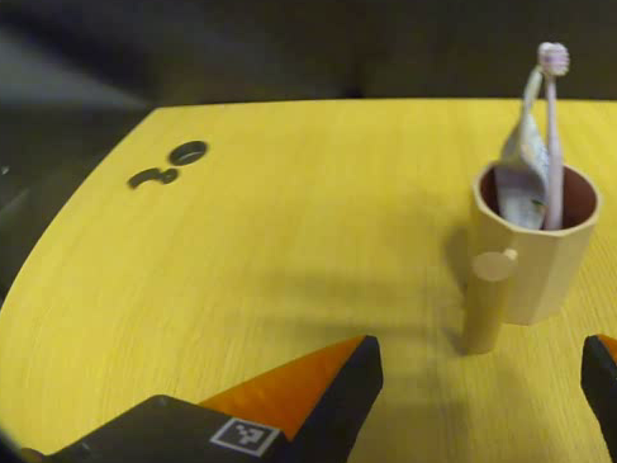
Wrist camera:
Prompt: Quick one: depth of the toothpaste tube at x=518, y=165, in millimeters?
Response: 196 mm.

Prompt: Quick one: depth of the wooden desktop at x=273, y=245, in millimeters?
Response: 335 mm.

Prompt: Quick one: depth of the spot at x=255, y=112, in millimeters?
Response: 522 mm.

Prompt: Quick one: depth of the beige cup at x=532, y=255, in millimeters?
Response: 183 mm.

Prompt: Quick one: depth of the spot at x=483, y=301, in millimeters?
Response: 169 mm.

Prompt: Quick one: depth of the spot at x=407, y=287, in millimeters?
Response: 279 mm.

